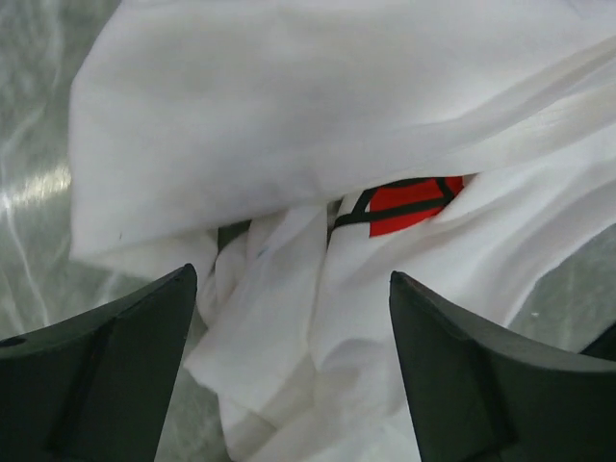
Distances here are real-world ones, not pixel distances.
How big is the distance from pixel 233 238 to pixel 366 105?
105mm

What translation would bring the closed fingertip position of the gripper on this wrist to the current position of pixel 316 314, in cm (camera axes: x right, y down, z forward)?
(1.2, 3.2, 8.3)

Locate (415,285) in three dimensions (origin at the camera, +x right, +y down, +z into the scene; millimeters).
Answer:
(36, 17, 125)

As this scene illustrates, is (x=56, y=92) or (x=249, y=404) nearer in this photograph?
(x=56, y=92)

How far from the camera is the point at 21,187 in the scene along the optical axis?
0.184 m

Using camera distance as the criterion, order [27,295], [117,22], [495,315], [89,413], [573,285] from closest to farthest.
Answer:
[89,413], [117,22], [27,295], [495,315], [573,285]

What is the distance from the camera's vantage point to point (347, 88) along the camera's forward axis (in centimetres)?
18.3

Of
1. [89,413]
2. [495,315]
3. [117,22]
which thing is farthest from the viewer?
[495,315]

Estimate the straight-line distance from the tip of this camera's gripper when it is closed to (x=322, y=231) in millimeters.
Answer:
78

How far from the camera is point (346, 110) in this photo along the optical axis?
189mm

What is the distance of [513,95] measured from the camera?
0.615 ft

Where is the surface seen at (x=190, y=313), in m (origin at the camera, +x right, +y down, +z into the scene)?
(-0.045, 0.031, 0.145)

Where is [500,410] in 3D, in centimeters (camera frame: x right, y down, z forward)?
(3.3, 3.1, 6.4)

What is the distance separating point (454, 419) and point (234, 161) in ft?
0.510

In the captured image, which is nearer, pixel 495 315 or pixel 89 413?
pixel 89 413

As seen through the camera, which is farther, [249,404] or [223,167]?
[249,404]

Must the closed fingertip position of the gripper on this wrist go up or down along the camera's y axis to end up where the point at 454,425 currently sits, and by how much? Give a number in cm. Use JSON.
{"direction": "down", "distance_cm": 2.6}

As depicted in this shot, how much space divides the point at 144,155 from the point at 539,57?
200 mm

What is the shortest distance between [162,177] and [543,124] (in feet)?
0.669

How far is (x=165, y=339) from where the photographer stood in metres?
0.118

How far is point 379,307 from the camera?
0.228m

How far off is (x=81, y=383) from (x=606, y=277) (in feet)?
1.476

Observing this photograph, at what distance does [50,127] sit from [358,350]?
8.13 inches

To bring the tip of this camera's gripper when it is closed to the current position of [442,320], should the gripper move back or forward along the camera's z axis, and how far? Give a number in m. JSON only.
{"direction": "back", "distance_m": 0.055}

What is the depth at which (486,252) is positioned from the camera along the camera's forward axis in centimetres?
22.3

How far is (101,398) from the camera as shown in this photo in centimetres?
8.3

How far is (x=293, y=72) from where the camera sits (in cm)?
17.9
